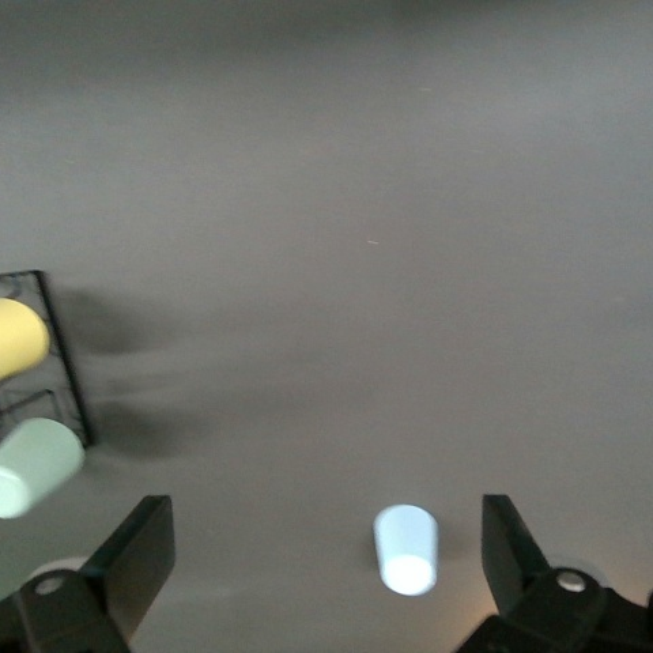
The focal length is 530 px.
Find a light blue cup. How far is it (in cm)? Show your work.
Location: (404, 550)
Opposite edges: (405, 505), (405, 595)
Size in the image = 595 − 505 = 90 px
Real size ≈ 10.5 cm
Distance from the camera = focal length × real size ÷ size in the image = 530 × 10.5 ÷ 90 = 61.8 cm
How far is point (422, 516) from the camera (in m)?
0.664
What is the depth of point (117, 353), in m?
0.616
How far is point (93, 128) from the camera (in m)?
0.535
